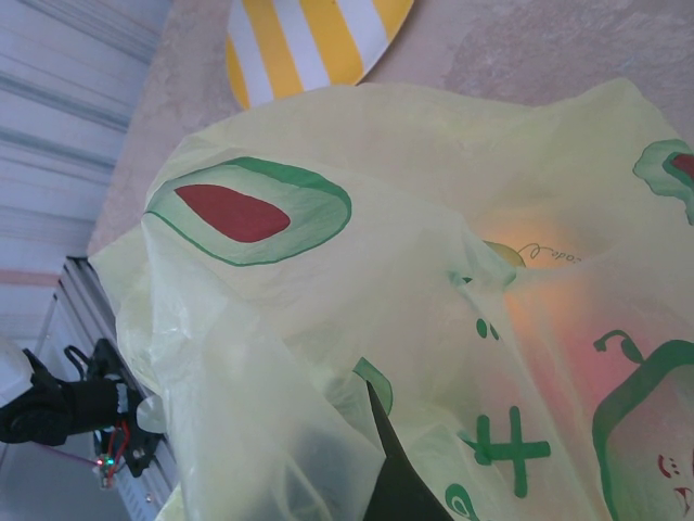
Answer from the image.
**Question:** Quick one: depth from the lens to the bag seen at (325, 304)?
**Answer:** ~177 mm.

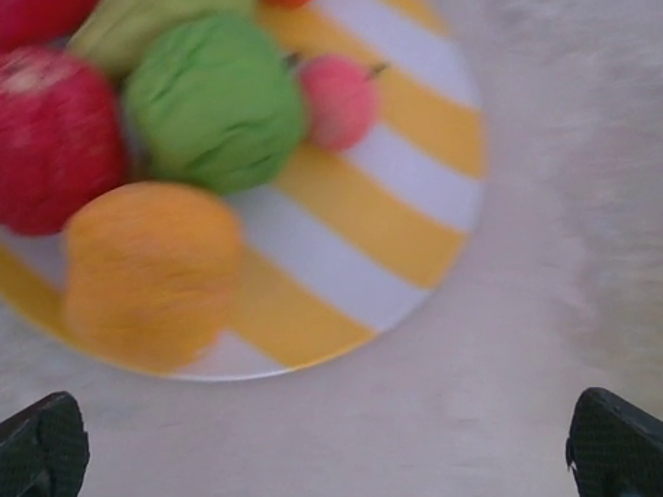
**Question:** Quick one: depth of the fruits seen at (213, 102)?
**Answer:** ~191 mm.

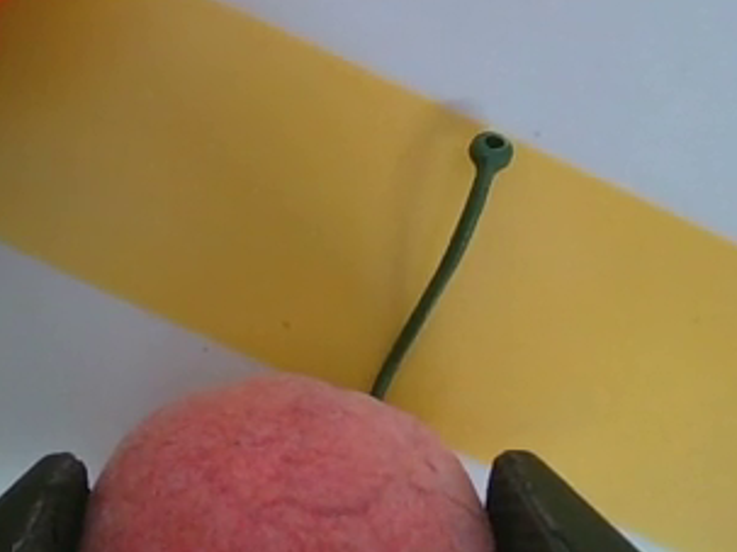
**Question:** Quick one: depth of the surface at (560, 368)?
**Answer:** ~111 mm.

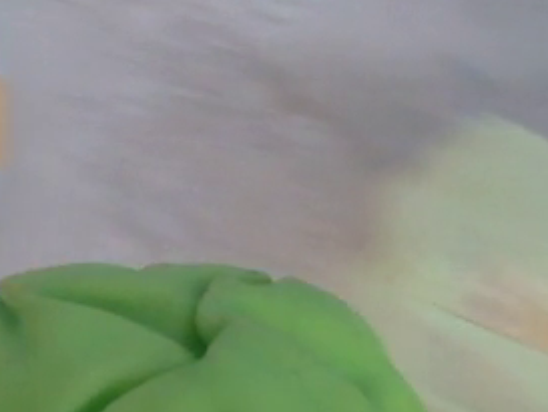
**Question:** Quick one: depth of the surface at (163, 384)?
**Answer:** ~75 mm.

